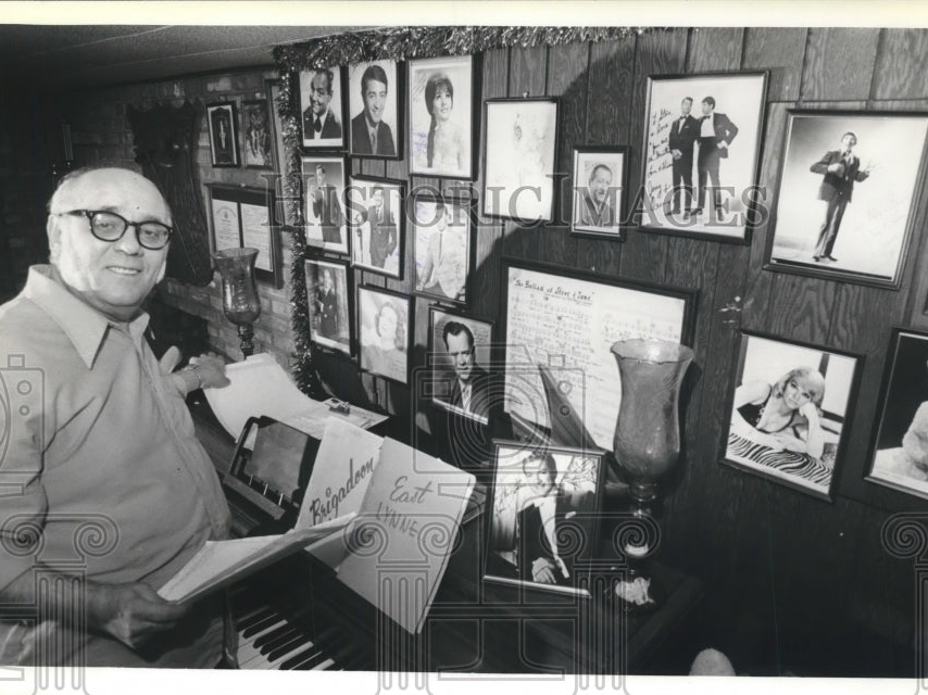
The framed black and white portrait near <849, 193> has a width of 22.6 centimetres.
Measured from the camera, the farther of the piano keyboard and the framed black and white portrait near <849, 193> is the piano keyboard.
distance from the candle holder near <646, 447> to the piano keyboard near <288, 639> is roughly 65.2 centimetres
